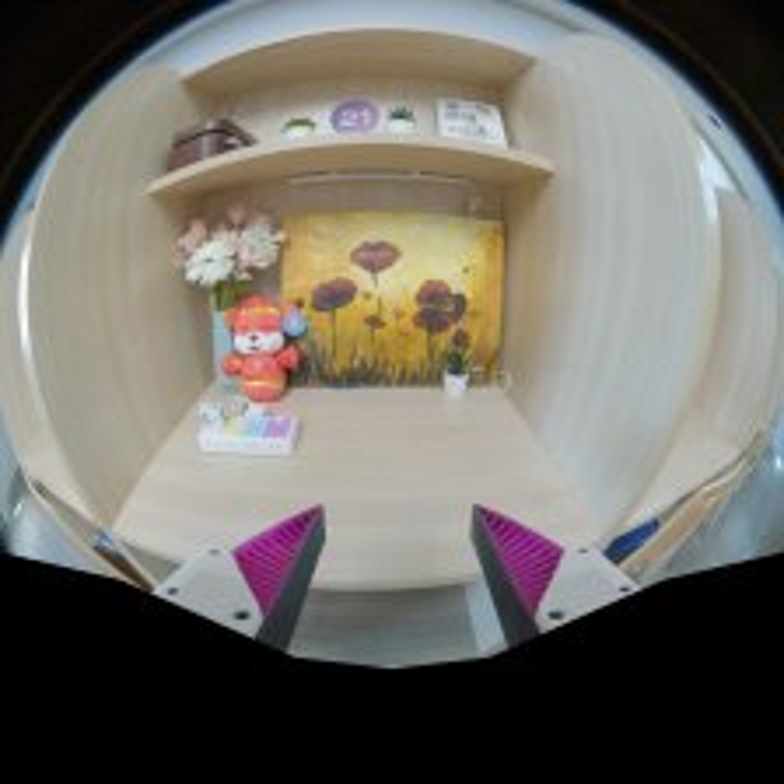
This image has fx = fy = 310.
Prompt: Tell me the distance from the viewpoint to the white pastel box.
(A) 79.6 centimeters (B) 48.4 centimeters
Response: B

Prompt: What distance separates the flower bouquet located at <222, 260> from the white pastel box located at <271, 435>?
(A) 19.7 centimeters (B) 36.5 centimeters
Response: B

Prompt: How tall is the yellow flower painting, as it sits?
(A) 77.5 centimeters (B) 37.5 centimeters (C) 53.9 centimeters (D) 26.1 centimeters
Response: B

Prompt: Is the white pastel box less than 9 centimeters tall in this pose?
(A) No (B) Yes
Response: B

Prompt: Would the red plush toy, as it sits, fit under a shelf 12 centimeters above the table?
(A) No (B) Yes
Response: A

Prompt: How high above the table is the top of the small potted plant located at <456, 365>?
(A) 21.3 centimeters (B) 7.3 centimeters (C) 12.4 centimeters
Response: C

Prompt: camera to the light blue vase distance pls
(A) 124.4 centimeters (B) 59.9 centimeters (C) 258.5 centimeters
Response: B

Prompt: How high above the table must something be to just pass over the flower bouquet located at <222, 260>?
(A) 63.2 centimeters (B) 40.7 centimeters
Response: B

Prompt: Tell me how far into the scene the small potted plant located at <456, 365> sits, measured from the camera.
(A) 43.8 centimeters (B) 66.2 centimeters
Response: B

